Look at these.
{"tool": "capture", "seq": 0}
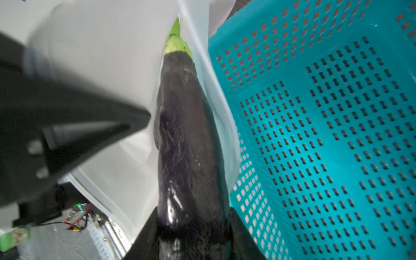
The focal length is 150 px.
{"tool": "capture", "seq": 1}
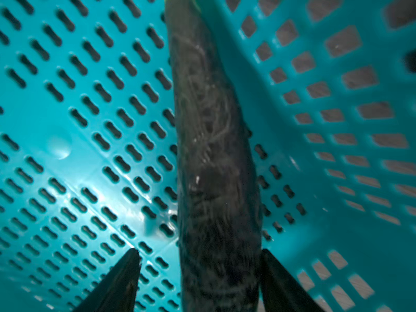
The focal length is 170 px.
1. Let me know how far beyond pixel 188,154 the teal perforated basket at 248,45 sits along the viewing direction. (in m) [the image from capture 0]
0.095 metres.
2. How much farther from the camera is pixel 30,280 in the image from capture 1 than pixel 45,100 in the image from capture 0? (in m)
0.053 metres.
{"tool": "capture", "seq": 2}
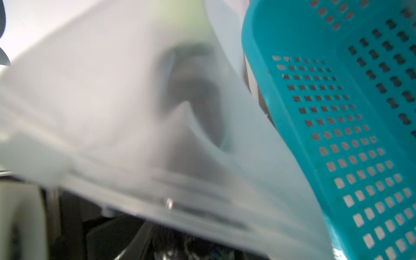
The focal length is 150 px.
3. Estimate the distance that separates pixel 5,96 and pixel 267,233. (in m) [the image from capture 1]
0.160 metres.
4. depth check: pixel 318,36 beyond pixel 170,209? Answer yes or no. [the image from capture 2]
Yes.
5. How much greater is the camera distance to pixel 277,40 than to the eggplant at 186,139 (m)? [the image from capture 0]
0.097 metres.
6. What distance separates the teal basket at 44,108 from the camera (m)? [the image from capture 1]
0.087 metres.
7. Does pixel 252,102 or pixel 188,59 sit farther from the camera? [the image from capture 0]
Pixel 252,102.
